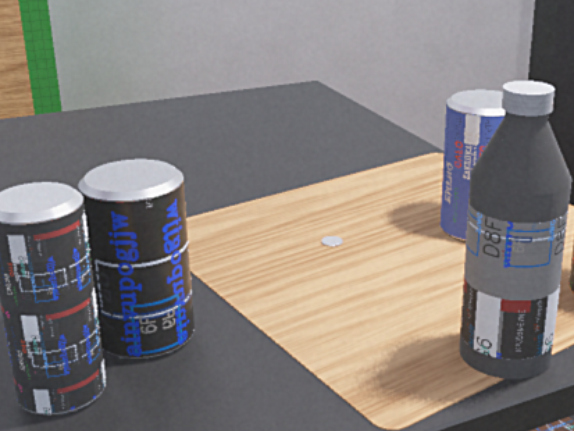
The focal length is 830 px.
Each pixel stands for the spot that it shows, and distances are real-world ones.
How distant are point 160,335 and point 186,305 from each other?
2.7 cm

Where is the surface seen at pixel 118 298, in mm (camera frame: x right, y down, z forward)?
(-108, 53, 549)

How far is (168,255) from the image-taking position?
546 mm

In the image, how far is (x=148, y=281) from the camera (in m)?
0.544

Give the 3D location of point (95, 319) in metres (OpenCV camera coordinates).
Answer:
(-0.115, 0.062, 0.516)

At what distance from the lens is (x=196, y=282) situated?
2.191 feet

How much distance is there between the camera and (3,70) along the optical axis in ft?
6.321

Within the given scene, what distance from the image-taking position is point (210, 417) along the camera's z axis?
512mm

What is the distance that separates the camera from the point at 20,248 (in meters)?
0.470

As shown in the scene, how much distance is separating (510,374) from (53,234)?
294mm

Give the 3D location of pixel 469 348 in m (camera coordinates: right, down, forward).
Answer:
(0.120, 0.087, 0.545)

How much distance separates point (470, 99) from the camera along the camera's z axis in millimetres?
690

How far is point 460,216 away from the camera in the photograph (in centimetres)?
70.6

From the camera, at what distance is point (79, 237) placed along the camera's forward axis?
0.487 m
